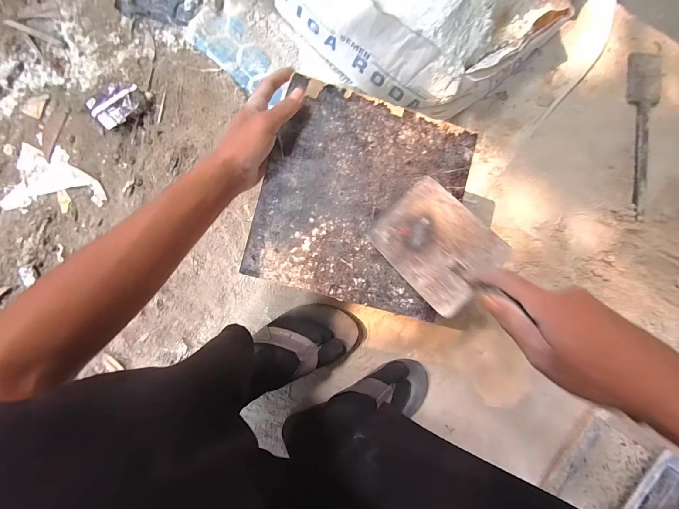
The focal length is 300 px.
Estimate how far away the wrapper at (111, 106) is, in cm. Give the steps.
Edge pixels: (92, 118), (137, 85)
Real span ≈ 9.0 cm
Span in the image = √((137 − 92)² + (118 − 85)²) = 56 px
Depth = focal length × real span ÷ span in the image = 300 × 9.0 ÷ 56 = 48.2 cm
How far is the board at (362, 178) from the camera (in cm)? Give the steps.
Edge pixels: (385, 104), (333, 297)
Real span ≈ 24.3 cm
Span in the image = √((385 − 333)² + (297 − 104)²) = 200 px
Depth = focal length × real span ÷ span in the image = 300 × 24.3 ÷ 200 = 36.5 cm
